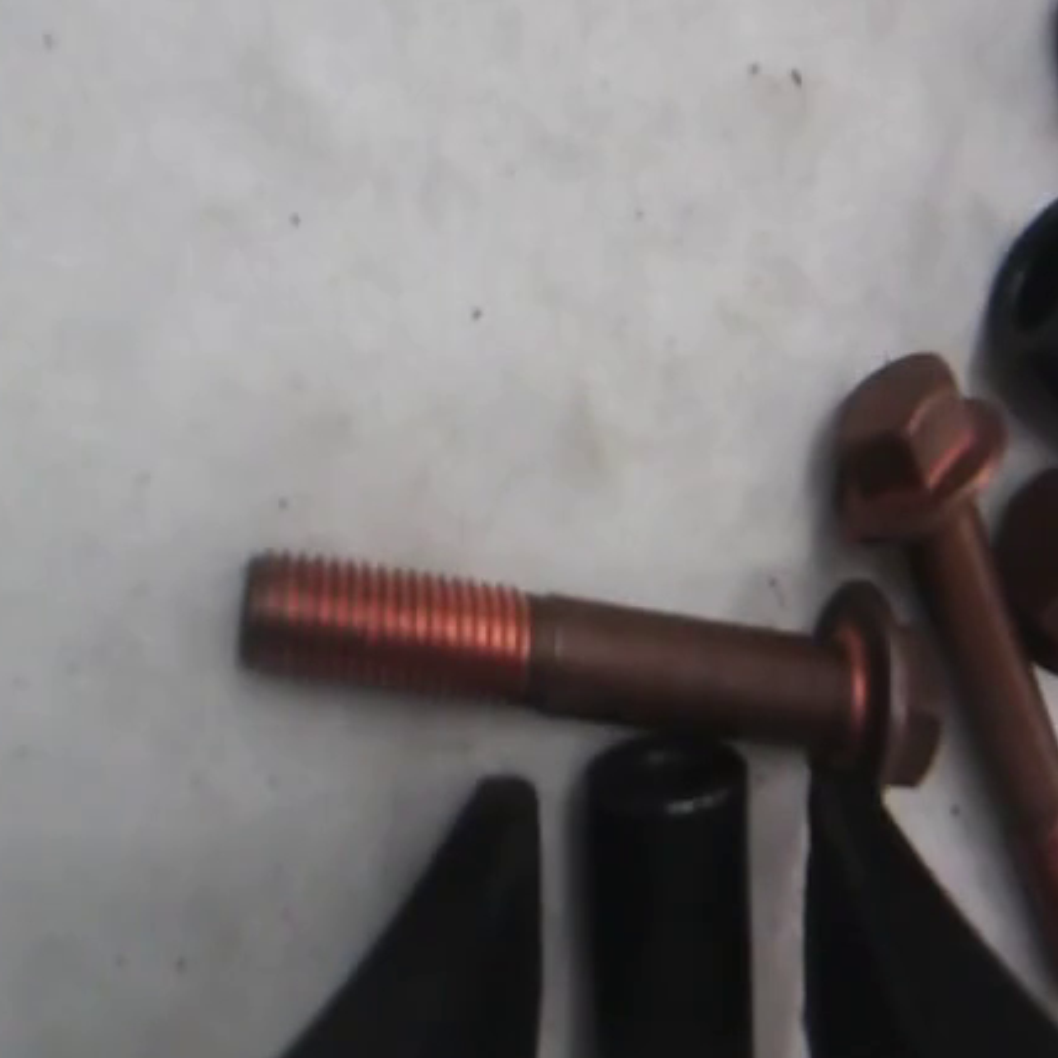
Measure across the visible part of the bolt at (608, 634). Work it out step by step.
Real span ≈ 6.4 cm
Opposite edges: (247, 569), (939, 694)
Span in the image = √((939 − 247)² + (694 − 569)²) = 703 px
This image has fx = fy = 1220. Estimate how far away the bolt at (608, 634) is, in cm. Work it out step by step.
Distance from the camera = focal length × real span ÷ span in the image = 1220 × 6.4 ÷ 703 = 11.1 cm
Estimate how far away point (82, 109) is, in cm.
9.4
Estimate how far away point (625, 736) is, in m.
0.116
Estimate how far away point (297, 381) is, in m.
0.102
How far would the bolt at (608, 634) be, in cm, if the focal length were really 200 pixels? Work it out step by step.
Distance from the camera = focal length × real span ÷ span in the image = 200 × 6.4 ÷ 703 = 1.8 cm
